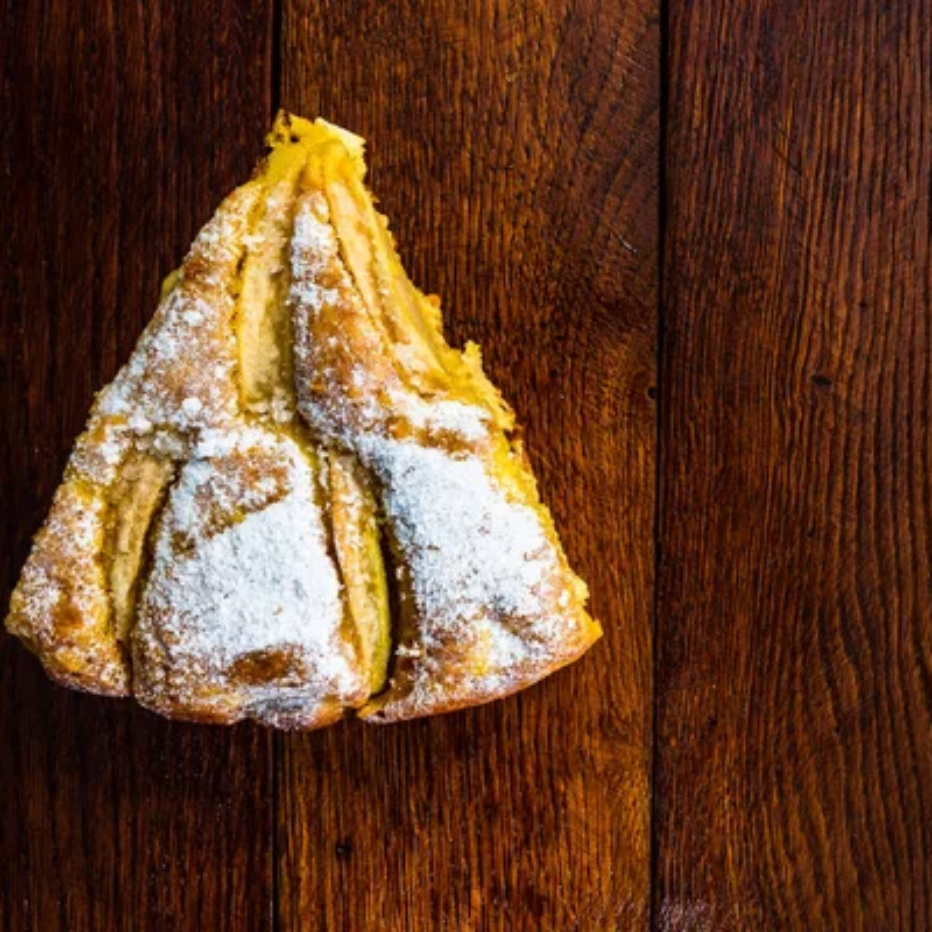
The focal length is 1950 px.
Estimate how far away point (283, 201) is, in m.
0.386
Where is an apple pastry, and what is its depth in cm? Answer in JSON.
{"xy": [301, 488], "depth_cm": 38.0}
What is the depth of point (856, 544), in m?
0.431
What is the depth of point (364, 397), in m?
0.378
